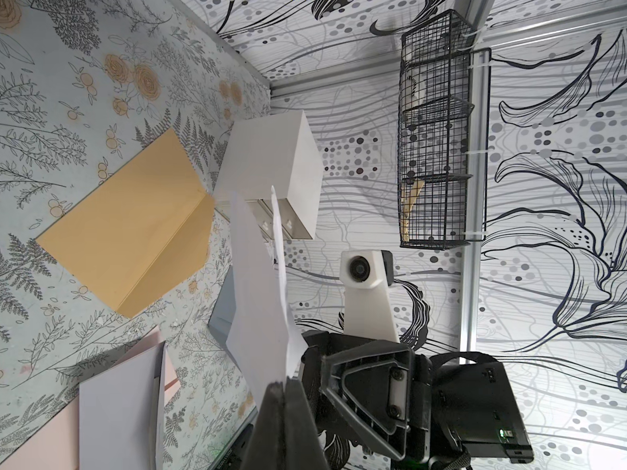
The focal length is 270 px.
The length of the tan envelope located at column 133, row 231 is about 22 centimetres.
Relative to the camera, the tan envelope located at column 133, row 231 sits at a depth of 34 centimetres.
